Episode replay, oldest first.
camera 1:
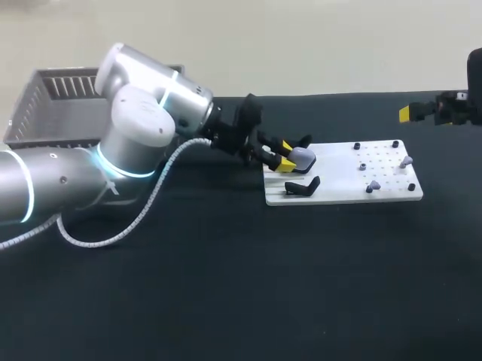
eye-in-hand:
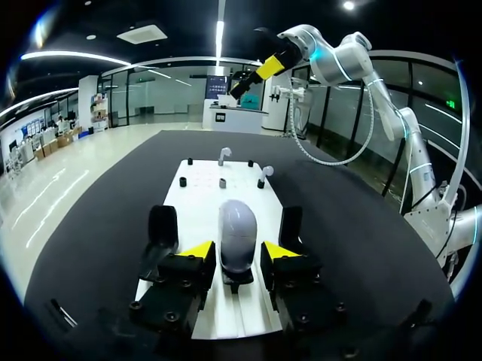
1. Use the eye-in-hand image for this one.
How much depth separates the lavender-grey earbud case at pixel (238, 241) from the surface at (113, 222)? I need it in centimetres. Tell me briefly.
Roughly 6.0 centimeters farther from the camera.
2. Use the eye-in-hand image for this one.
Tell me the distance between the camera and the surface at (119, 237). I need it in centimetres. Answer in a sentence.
It's 13.1 centimeters away.
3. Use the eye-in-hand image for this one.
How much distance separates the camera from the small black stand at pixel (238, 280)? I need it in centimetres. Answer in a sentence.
The depth is 8.9 centimeters.
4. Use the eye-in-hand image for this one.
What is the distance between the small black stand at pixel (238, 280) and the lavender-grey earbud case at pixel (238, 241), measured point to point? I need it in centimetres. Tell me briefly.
Roughly 3.0 centimeters.
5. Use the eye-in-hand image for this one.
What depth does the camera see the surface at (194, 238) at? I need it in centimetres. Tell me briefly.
Close to 14.8 centimeters.
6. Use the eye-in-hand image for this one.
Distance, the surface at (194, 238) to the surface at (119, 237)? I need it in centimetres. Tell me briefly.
Looks like 9.2 centimeters.
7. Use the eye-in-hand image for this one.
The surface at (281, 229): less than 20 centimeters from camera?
yep
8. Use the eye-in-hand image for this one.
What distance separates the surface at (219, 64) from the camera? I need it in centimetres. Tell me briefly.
364.9 centimeters or so.
